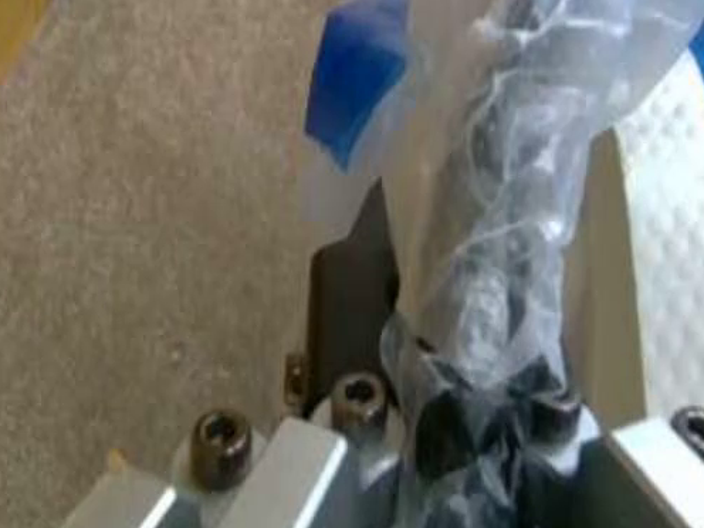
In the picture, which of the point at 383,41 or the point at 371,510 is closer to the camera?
the point at 371,510

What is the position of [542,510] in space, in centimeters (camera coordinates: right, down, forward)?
(2.7, 2.6, 10.0)

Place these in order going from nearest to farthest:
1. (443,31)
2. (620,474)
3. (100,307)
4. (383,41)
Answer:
(620,474) < (443,31) < (383,41) < (100,307)

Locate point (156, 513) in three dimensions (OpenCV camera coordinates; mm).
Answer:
(-23, 22, 83)

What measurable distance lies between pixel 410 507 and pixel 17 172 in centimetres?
40.2

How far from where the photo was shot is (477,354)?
0.335ft

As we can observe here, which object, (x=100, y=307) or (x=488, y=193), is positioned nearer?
(x=488, y=193)

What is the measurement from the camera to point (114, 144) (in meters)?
0.457

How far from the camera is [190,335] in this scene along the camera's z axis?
447 mm

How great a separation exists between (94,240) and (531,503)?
0.386m

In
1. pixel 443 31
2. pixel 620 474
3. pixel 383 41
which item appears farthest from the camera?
pixel 383 41

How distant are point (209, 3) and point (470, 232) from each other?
45.6 cm

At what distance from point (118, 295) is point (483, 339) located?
14.58 inches

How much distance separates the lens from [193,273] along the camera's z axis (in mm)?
458

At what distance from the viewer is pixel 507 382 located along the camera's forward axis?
0.102 meters

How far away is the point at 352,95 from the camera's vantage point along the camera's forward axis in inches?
5.70

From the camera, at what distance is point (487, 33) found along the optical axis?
107mm

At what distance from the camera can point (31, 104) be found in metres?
0.444

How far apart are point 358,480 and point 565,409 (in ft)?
0.101

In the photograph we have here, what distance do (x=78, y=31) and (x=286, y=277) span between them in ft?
0.623

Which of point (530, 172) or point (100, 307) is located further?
point (100, 307)

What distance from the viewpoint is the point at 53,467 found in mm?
394

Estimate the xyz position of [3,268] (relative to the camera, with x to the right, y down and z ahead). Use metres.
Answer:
(-0.209, 0.002, 0.412)
